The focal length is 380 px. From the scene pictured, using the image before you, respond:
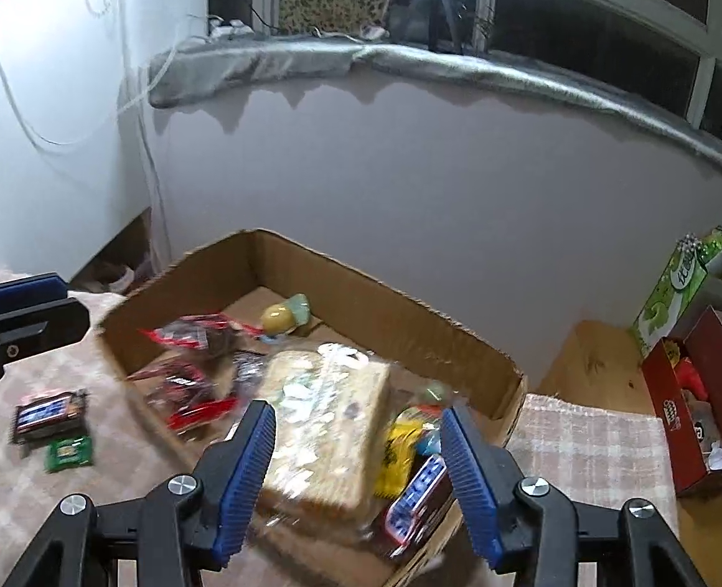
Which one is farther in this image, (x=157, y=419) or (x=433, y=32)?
(x=433, y=32)

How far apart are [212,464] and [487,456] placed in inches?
2.73

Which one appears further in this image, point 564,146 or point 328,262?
point 564,146

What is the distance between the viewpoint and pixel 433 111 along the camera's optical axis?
546 mm

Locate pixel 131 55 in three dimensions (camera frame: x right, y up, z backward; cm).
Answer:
(-44.0, 47.2, -54.1)

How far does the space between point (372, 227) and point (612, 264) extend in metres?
0.474

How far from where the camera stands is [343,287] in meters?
0.295

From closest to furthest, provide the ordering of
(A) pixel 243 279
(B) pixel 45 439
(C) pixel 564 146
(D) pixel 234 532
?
(D) pixel 234 532 → (B) pixel 45 439 → (A) pixel 243 279 → (C) pixel 564 146

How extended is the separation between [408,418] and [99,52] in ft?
2.495

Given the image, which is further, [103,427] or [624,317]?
[624,317]

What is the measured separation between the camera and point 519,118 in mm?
519

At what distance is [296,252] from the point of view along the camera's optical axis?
1.016 feet

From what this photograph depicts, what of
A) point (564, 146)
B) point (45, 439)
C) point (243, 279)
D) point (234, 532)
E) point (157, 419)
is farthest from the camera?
point (564, 146)

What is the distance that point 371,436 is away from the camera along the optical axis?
0.685 ft

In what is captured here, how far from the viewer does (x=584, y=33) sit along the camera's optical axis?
90.1 cm

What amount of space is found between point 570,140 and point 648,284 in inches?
14.17

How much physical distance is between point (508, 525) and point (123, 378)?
21.7cm

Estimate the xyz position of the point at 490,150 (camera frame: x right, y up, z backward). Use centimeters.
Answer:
(20.8, 23.1, -56.2)

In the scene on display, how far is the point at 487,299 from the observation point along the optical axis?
738 millimetres

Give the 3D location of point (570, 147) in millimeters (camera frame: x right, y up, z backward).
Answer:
(339, 241, -524)

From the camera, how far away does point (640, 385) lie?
589 mm

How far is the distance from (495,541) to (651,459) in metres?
0.277

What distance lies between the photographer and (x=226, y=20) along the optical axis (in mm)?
775
